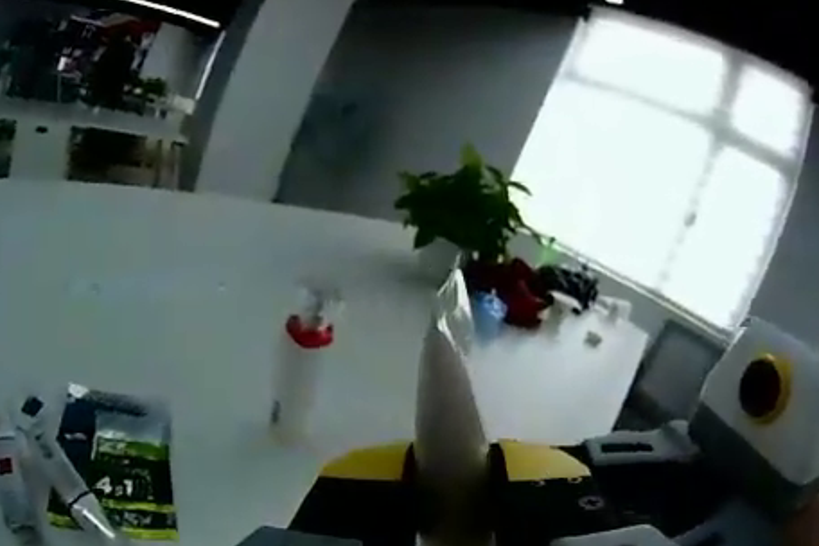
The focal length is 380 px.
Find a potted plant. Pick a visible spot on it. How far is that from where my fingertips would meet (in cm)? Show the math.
Where the fingertips would meet: pixel (436, 426), depth ≈ 12.4 cm
Potted plant: pixel (460, 214), depth ≈ 93.4 cm
Ahead = object depth − fingertip depth = 93.4 − 12.4 = 81.0 cm
Right of the fingertips ≈ 4.4 cm
Down from the fingertips ≈ -21.3 cm
Straight-line distance = √(ahead² + right² + down²) = √(81.0² + 4.4² + (-21.3)²) = 83.9 cm
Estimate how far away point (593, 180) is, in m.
2.121
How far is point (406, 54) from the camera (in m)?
2.727
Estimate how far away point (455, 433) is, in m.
0.097
